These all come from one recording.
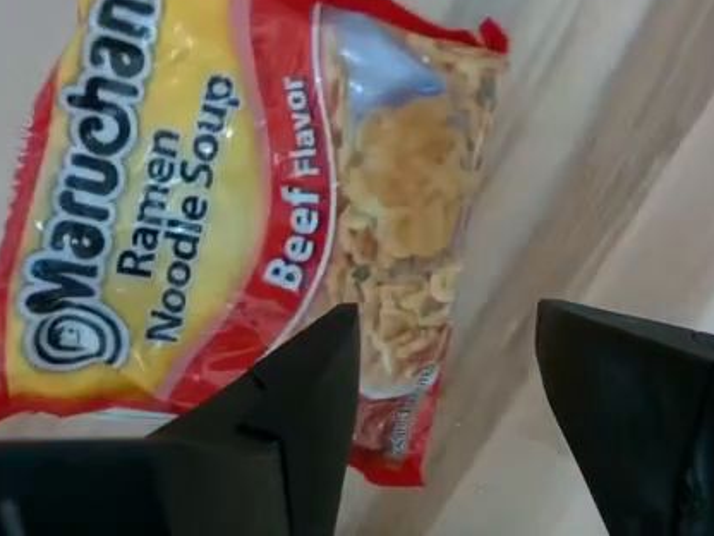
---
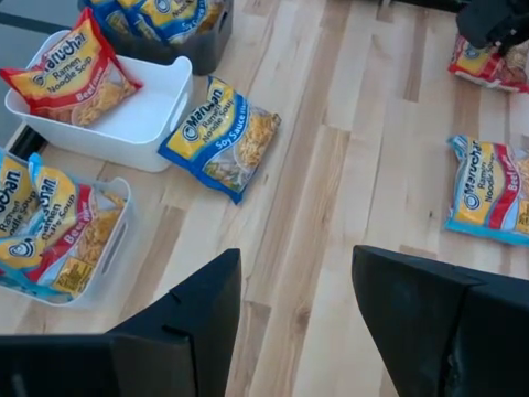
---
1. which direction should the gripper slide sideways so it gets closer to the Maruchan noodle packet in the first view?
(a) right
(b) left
b
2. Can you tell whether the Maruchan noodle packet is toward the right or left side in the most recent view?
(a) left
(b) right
b
